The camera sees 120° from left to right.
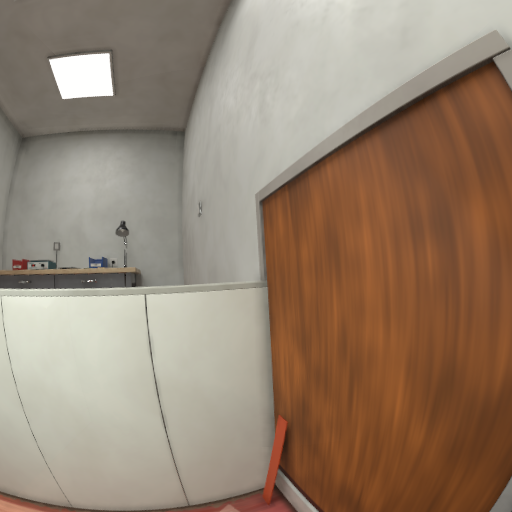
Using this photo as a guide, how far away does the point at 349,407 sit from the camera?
32.6 cm

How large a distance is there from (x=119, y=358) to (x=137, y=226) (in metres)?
2.20

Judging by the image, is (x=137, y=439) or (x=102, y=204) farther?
(x=102, y=204)

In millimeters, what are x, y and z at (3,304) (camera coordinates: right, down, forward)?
(-593, 114, 343)

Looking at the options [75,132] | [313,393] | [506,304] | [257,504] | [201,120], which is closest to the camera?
[506,304]

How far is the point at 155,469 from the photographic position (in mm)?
433

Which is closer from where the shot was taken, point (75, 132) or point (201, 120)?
point (201, 120)

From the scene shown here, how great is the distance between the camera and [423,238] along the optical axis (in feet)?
0.75

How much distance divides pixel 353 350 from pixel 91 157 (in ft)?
9.93

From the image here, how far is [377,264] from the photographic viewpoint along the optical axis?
0.968 ft

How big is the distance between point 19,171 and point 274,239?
323.7cm

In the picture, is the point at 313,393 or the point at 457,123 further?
the point at 313,393

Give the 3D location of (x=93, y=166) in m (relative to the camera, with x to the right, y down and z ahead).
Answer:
(-1.830, -1.008, 2.194)

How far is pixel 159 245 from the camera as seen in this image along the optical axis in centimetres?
244.2

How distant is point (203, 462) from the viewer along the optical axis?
1.595 ft

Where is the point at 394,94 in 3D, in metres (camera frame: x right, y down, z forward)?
(0.176, -0.205, 0.226)

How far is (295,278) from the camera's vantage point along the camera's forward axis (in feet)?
1.60

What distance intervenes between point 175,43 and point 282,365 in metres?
2.18

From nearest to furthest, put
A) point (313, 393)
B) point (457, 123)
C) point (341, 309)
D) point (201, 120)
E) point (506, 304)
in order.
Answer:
point (506, 304)
point (457, 123)
point (341, 309)
point (313, 393)
point (201, 120)

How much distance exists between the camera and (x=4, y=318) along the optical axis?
0.34 m

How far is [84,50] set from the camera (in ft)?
3.56

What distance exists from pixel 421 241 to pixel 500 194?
109 millimetres

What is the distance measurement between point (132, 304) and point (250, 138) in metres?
0.59
